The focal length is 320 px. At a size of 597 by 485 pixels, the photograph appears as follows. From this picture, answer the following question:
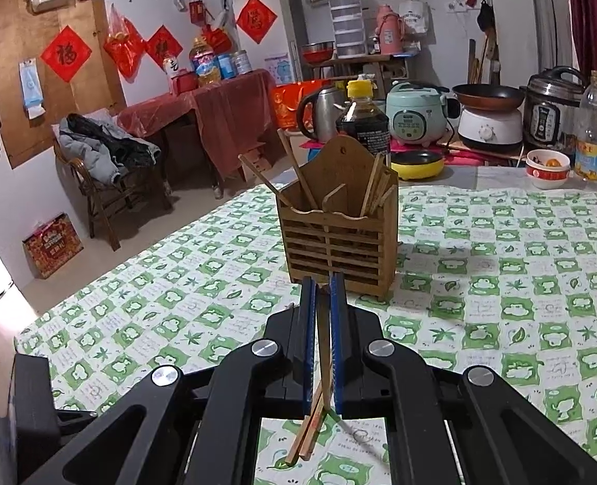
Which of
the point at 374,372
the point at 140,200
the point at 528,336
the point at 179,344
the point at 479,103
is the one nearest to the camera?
the point at 374,372

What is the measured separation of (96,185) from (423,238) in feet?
6.305

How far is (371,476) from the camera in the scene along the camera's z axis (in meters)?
0.205

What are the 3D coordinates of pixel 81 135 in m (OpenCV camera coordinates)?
(-1.421, -0.630, 1.634)

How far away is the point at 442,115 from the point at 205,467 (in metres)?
1.115

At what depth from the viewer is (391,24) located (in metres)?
1.738

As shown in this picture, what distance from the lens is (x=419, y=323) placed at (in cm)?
35.1

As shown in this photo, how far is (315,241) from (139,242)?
177.2 cm

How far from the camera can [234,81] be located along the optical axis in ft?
6.191

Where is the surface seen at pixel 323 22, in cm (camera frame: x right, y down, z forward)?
(18.5, -186.6, 225.0)

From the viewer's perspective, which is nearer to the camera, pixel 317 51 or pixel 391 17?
pixel 391 17

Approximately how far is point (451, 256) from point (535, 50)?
213.0 centimetres

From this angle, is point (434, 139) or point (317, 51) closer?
point (434, 139)

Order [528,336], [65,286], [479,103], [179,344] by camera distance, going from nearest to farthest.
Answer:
[528,336] < [179,344] < [479,103] < [65,286]

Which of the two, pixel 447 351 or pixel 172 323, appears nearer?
pixel 447 351

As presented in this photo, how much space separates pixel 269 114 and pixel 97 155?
1284mm

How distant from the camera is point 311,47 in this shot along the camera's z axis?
1989 millimetres

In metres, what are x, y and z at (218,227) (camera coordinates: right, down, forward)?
(-0.172, -0.031, 0.671)

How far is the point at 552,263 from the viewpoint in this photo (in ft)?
1.206

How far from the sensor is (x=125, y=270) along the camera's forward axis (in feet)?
1.788

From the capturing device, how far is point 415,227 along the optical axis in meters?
0.546

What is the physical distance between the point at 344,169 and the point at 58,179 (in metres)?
2.300

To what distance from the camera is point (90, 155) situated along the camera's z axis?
5.239 feet
